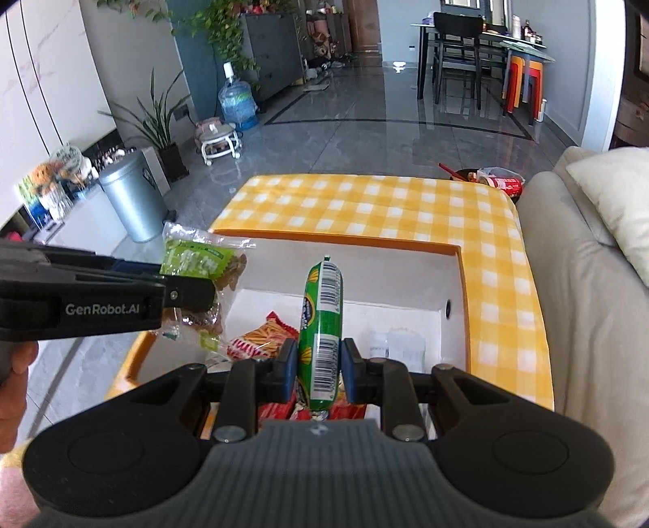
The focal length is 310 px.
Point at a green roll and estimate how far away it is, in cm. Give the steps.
Position in the image: (321, 329)
Endpoints: (300, 332), (341, 335)
Apparent size = sqrt((341 - 300)^2 + (335 - 332)^2) = 41 px
Actual size: about 1.9 cm
Distance from the camera = focal length * actual size / apparent size = 310 * 1.9 / 41 = 14.4 cm
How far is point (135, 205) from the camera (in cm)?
117.8
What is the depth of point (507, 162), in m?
1.45
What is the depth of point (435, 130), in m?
1.80
